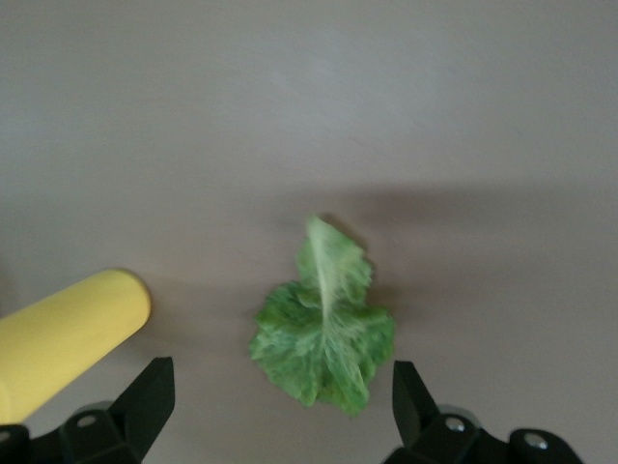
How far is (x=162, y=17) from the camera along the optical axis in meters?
0.283

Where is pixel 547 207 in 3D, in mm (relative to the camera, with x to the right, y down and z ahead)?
(171, -19, 268)

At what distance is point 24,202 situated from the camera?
1.126 ft

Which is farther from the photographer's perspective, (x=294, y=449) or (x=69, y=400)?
(x=69, y=400)

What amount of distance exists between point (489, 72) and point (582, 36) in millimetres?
58

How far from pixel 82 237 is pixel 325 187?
0.756 ft

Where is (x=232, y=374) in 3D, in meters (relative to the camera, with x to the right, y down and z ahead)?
(-0.074, 0.132, 0.348)

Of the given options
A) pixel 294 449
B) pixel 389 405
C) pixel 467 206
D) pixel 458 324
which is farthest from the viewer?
pixel 294 449

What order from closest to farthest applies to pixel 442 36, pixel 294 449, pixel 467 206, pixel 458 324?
pixel 442 36, pixel 467 206, pixel 458 324, pixel 294 449

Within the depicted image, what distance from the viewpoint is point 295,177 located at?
0.294 metres

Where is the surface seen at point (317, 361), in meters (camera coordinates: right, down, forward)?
(0.005, 0.107, 0.315)

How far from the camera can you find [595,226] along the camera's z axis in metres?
0.265

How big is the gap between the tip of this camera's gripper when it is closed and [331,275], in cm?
12.5

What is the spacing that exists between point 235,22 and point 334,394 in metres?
0.309

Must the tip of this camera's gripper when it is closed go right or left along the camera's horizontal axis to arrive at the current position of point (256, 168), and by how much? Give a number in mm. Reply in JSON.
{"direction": "left", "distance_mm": 33}

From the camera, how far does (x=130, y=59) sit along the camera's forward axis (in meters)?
0.295

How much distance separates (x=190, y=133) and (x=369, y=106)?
0.469 ft

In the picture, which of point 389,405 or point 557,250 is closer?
point 557,250

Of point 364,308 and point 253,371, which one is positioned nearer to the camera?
point 364,308

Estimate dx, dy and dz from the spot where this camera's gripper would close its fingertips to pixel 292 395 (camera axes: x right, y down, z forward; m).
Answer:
(-0.007, 0.090, 0.180)

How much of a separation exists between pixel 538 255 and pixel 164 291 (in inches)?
12.26

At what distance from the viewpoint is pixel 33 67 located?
0.311 metres

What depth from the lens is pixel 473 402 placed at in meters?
0.313

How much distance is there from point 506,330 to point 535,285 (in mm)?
42

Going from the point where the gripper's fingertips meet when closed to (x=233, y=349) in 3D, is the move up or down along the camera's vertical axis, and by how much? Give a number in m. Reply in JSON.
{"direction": "down", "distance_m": 0.046}

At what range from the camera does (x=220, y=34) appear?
0.279 metres

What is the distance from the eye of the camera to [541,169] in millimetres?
263
